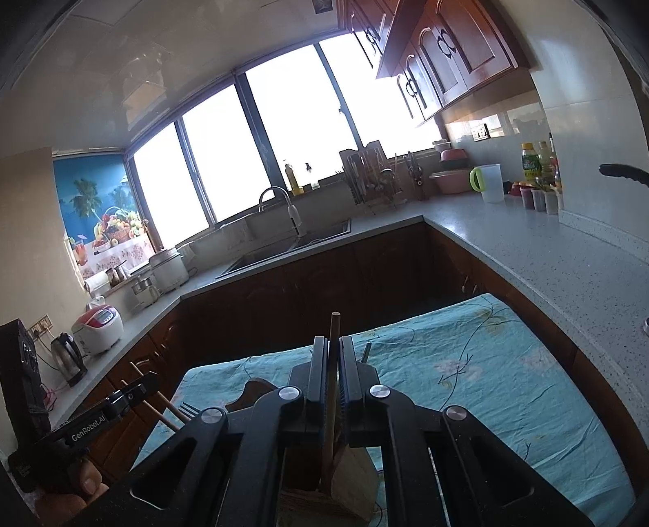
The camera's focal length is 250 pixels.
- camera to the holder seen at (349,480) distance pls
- About 14.2 centimeters.
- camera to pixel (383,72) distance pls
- About 125.7 centimeters.
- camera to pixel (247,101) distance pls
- About 162.1 centimeters.
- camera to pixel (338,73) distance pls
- About 150.7 centimeters.
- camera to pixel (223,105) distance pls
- About 165.2 centimeters.
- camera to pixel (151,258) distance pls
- About 157.6 centimeters.
